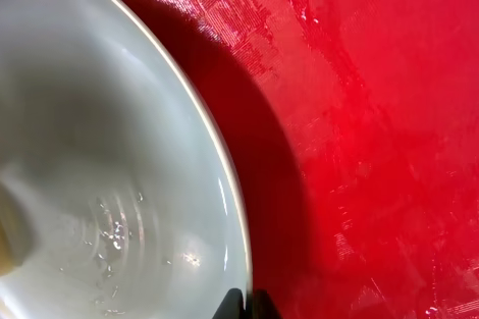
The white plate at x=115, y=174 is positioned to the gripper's left.
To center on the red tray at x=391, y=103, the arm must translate right.
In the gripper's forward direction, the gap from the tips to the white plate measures 1.4 inches.
